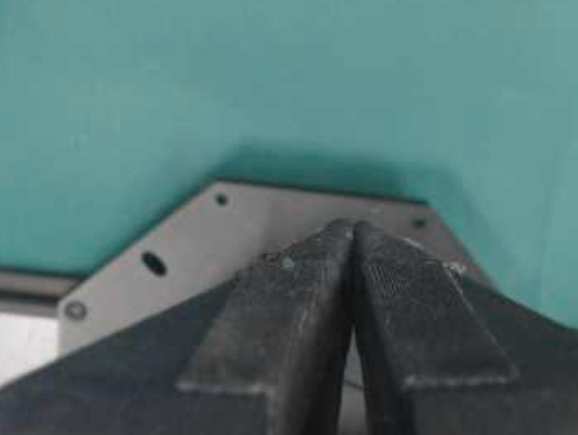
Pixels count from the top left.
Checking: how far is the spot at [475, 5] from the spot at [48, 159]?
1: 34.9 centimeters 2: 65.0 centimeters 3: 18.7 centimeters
3
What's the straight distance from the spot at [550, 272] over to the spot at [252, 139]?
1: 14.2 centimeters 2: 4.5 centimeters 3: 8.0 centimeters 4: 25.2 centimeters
1
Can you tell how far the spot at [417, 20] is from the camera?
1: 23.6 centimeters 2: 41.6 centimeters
2
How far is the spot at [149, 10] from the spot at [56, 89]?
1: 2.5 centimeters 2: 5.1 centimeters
2
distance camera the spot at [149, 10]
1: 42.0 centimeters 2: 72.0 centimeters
1
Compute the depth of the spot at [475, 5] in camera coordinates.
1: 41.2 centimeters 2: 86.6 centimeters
1
